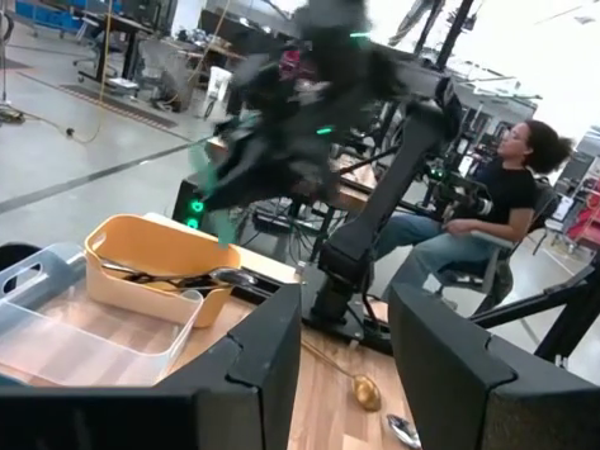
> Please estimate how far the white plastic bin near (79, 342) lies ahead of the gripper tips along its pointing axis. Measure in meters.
Something like 0.240 meters.
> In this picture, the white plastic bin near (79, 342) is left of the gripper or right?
The white plastic bin near (79, 342)? left.
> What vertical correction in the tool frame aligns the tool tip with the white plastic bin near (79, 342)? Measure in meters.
The gripper should go 0.183 meters down.
